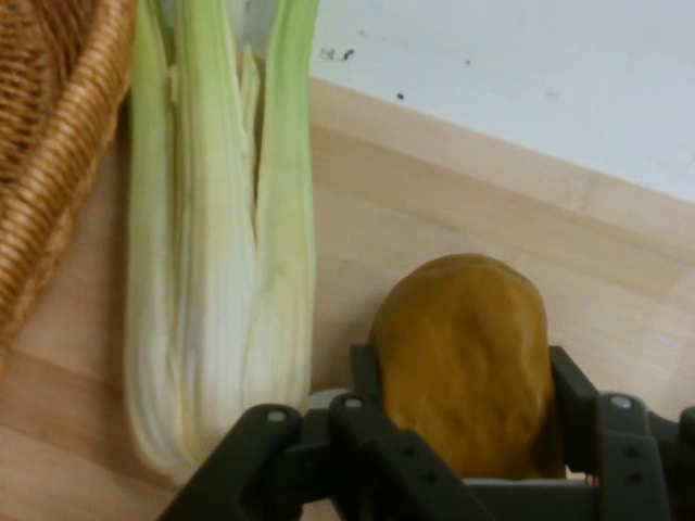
Operator: Relative to the wicker basket located at 49,142, how far back does pixel 592,265 sit? (in millimetres) Reply in plain English.
Robot: Close to 76 millimetres.
Operator: I want to know how far the brown potato located at 467,363 is from the camera. (in millimetres) Reply in plain English.
Robot: That's 161 millimetres.
Operator: Give the depth of pixel 365,277 relative to the camera. (in millimetres) Reply in plain English.
Robot: I'd say 237 millimetres.
Operator: Work out how far pixel 134,487 is from the camera's viewpoint. (in millimetres) Reply in plain English.
Robot: About 208 millimetres.
Operator: the depth at pixel 485,67? (in millimetres) Reply in plain English.
Robot: About 280 millimetres from the camera.
Operator: the depth at pixel 565,48? (in millimetres) Reply in plain English.
Robot: Its depth is about 285 millimetres.
